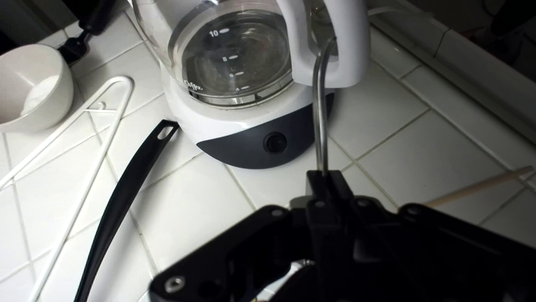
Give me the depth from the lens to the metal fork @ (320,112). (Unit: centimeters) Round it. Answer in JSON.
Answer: {"value_cm": 18}
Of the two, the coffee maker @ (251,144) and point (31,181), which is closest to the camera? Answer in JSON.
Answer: {"value": "coffee maker @ (251,144)"}
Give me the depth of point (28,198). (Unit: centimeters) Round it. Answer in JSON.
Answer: {"value_cm": 36}
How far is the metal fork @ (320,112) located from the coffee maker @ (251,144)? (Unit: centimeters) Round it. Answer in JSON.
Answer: {"value_cm": 14}
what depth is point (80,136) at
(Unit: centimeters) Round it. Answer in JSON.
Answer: {"value_cm": 39}
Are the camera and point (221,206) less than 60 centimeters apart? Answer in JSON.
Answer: {"value": true}
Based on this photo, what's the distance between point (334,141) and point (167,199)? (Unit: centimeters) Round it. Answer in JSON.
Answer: {"value_cm": 19}
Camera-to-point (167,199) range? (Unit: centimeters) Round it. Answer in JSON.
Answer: {"value_cm": 33}
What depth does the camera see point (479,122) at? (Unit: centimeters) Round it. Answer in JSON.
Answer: {"value_cm": 31}
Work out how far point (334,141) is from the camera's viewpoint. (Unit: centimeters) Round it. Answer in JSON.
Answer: {"value_cm": 33}
